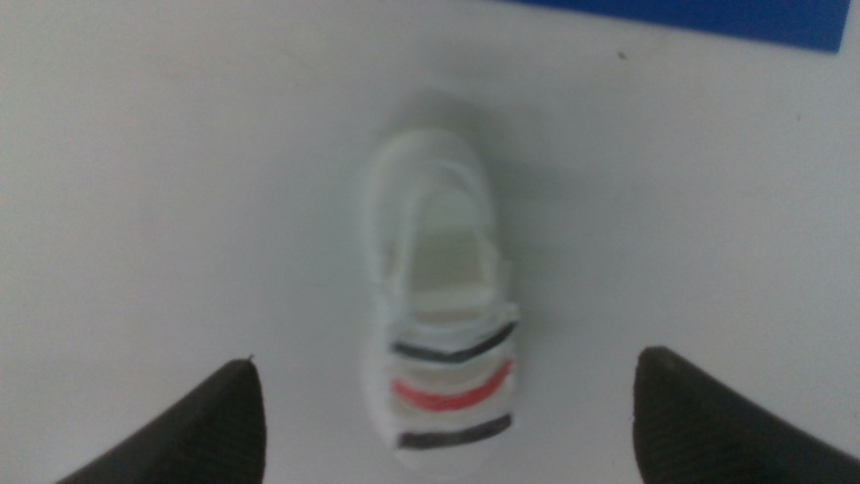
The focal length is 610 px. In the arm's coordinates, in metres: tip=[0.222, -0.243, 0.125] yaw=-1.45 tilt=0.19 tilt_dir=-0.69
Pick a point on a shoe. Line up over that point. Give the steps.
Shoe: at (437, 316)
Going straight down, the gripper lands at: (407, 266)
Gap right in the picture ≈ 0.009 m
Gap up in the picture ≈ -0.018 m
Picture right, in the arm's axes = (cos(yaw), sin(yaw)) = (cos(-1.45), sin(-1.45)) = (0.121, -0.993)
Picture up, in the arm's axes = (-sin(yaw), cos(yaw)) = (0.993, 0.121)
Move = gap right · picture right + gap up · picture up = 0.009 · (0.121, -0.993) + (-0.018) · (0.993, 0.121) = (-0.017, -0.011) m
Goal = tip + move = (0.222, -0.243) + (-0.017, -0.011) = (0.205, -0.254) m
Length of the move = √((-0.017)² + (-0.011)²) = 0.02025 m
Lined up to begin with (within 0.02 m)? 0.02025 ≥ 0.02, so no
